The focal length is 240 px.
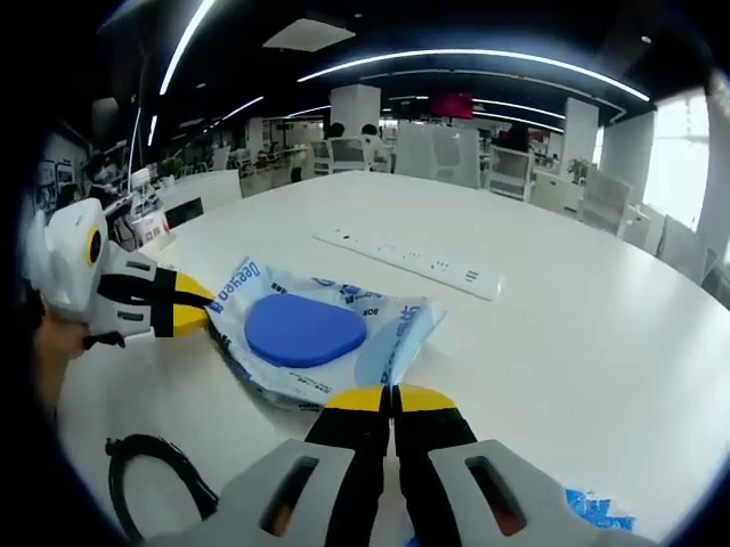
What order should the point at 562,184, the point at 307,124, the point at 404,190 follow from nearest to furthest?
the point at 404,190 < the point at 562,184 < the point at 307,124

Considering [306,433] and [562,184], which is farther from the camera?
[562,184]

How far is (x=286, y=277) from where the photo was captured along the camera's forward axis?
9.08 inches

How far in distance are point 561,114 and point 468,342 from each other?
236.69 inches

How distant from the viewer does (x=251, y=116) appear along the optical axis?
12.737 feet

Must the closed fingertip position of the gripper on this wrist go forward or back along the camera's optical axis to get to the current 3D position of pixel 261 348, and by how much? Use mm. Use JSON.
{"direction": "forward", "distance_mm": 21}

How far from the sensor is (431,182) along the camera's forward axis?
0.792 meters

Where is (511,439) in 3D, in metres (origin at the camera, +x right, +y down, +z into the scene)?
(0.087, 0.112, 0.125)

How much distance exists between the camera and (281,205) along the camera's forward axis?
0.551 metres

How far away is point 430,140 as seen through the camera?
1.138m

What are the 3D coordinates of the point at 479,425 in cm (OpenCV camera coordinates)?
(6.5, 10.3, 13.8)

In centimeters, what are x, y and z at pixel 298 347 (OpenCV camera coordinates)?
(-5.9, 4.7, 15.3)

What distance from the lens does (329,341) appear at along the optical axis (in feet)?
0.523

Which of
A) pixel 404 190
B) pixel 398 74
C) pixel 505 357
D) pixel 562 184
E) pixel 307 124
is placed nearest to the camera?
pixel 505 357

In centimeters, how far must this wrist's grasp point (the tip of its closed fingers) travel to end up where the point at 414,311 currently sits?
5.4

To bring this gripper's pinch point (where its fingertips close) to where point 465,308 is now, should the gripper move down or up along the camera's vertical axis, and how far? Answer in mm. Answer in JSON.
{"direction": "up", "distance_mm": 24}

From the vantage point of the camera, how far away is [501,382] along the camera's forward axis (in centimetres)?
16.7

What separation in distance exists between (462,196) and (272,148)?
17.392 ft

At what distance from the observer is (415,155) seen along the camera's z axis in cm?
117.5

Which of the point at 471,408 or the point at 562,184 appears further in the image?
the point at 562,184

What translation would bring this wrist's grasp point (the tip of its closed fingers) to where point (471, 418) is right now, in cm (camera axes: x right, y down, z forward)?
(4.9, 4.4, 1.6)

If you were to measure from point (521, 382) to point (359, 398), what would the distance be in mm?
147

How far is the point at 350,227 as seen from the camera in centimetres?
42.2

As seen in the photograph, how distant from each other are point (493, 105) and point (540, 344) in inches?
216.49

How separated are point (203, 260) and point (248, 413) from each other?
0.305 m

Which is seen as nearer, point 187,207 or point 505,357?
point 505,357

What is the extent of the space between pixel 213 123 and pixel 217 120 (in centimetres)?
10.7
